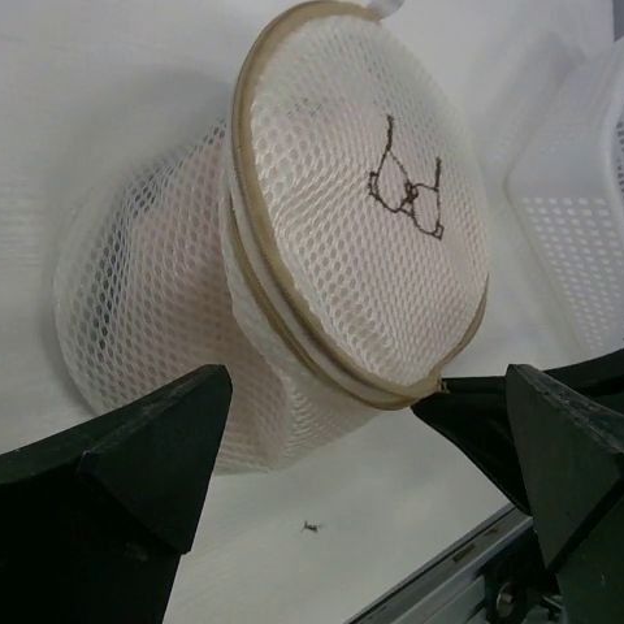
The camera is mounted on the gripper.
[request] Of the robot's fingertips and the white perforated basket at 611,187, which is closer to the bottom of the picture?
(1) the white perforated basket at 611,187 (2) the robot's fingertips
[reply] 2
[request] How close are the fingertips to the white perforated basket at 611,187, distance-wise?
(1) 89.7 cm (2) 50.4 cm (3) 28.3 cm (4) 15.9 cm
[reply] 3
